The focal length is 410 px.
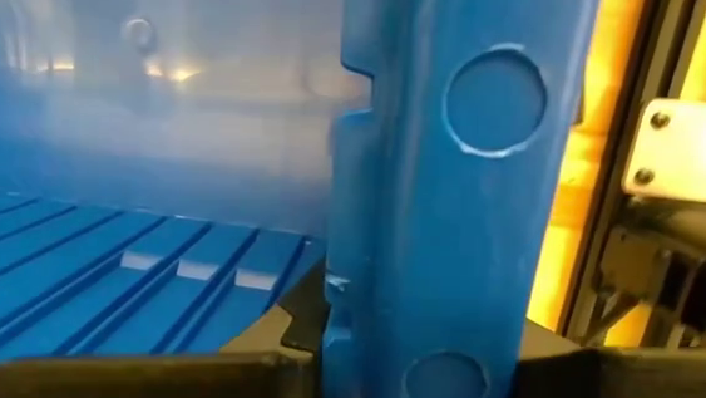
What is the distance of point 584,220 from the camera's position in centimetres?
26.0

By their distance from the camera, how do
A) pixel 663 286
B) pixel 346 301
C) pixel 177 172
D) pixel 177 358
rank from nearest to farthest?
pixel 177 358, pixel 346 301, pixel 663 286, pixel 177 172

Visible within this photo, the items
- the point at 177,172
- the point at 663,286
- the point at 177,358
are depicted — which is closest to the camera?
the point at 177,358

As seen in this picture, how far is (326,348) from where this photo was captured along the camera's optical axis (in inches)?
2.36

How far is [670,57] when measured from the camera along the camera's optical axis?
22.7 centimetres

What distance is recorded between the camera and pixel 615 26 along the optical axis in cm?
23.5

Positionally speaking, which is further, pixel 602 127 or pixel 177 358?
pixel 602 127

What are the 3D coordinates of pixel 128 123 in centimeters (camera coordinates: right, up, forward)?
(-13.5, 4.5, 23.9)

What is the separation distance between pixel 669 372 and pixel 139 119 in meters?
0.262

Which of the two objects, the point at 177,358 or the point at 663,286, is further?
the point at 663,286

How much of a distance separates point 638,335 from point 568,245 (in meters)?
0.074

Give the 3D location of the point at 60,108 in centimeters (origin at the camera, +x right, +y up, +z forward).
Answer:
(-17.7, 5.5, 23.9)

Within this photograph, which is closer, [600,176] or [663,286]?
[663,286]

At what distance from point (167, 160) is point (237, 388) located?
237mm

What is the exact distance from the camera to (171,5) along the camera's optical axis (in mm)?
225

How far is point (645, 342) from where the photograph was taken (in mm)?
263

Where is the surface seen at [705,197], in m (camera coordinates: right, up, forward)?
(0.197, 0.001, 0.231)

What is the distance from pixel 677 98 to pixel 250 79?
23.8 centimetres

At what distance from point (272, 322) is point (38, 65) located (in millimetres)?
263

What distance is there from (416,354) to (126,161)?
245 mm

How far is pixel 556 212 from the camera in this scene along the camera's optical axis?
26.2 centimetres

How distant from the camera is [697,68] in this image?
0.235 metres

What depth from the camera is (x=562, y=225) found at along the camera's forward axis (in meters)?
0.263
